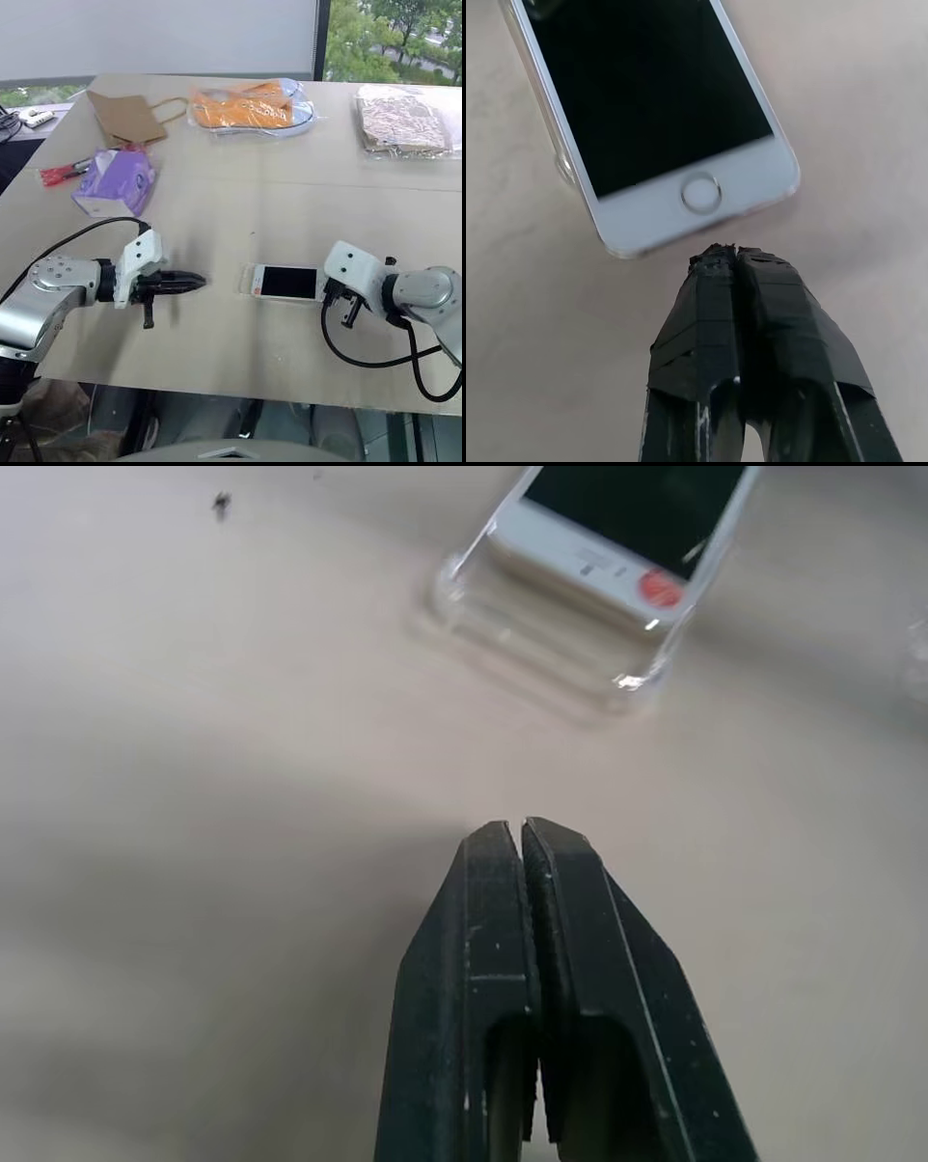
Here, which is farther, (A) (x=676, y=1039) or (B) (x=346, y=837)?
(B) (x=346, y=837)

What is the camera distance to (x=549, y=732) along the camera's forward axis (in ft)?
0.41

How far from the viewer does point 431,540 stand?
13.7 centimetres

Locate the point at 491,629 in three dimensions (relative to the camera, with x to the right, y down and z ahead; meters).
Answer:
(0.006, -0.043, 0.132)

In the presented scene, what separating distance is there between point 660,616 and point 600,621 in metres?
0.01

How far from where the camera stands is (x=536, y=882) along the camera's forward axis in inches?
2.86

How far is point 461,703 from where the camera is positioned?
0.12m

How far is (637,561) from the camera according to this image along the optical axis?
5.28 inches

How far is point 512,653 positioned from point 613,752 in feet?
0.11

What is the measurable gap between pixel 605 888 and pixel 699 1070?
2.3cm

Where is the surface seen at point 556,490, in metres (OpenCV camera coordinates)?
(0.023, -0.081, 0.139)

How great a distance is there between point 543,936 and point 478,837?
20 mm

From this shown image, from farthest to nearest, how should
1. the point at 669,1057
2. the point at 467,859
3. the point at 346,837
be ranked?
the point at 346,837
the point at 467,859
the point at 669,1057

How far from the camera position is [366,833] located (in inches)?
4.17

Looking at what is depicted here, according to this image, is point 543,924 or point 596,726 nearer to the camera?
point 543,924

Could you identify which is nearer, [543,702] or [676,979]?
[676,979]

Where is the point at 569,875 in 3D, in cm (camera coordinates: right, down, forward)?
(1.3, 0.7, 7.1)

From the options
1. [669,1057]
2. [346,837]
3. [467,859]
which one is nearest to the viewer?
[669,1057]

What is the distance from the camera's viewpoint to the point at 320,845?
10.3 cm

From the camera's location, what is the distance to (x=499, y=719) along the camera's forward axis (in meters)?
0.12

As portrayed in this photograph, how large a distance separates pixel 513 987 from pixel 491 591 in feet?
0.34

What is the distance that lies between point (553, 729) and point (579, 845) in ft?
0.17

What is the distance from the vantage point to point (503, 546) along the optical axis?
13.2 centimetres
